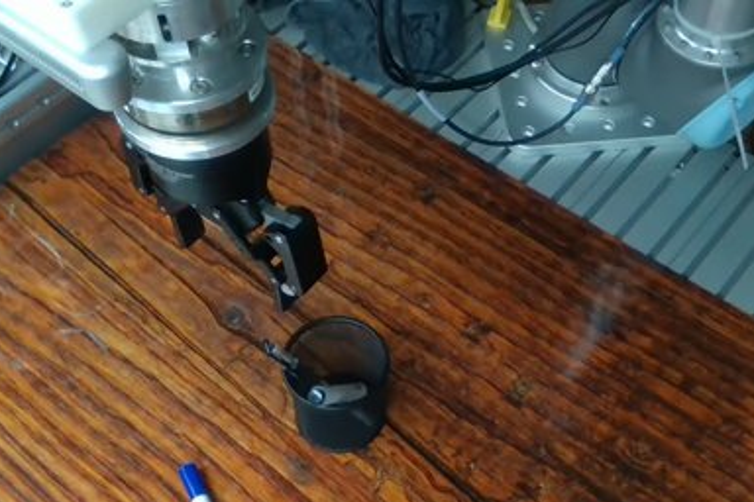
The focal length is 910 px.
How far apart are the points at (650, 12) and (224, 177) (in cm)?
55.6
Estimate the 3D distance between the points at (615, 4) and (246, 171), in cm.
53.7
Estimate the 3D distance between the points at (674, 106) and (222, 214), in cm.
52.5
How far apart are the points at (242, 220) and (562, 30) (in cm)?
54.2
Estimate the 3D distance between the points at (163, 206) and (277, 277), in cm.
10.3
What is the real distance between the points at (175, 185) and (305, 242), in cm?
8.5
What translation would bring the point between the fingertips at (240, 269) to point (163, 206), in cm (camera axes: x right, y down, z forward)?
-4.7, -4.0, -2.9
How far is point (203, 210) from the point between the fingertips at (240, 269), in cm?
7.1
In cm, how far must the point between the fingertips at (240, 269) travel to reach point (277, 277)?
7.3
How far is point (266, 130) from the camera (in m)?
0.52
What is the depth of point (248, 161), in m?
0.52
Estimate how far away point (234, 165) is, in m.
0.51
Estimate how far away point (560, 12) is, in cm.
94.2
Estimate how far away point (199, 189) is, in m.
0.52
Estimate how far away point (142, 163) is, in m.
0.59
